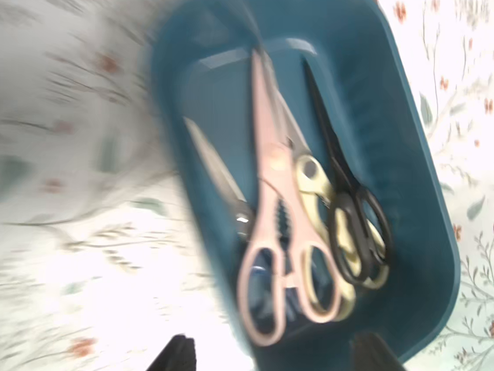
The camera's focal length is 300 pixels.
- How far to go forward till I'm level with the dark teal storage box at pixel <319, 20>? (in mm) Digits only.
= 197
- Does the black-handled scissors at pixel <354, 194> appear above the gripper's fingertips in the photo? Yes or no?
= Yes.
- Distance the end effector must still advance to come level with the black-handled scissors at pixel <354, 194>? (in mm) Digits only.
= 142
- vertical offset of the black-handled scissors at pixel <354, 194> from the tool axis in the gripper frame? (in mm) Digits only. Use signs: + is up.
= -27
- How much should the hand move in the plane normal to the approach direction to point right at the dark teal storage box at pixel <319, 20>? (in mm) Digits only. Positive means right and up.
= (38, 88)
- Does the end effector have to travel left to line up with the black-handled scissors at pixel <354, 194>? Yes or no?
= No.
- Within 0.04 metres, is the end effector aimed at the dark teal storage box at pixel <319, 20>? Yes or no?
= No.
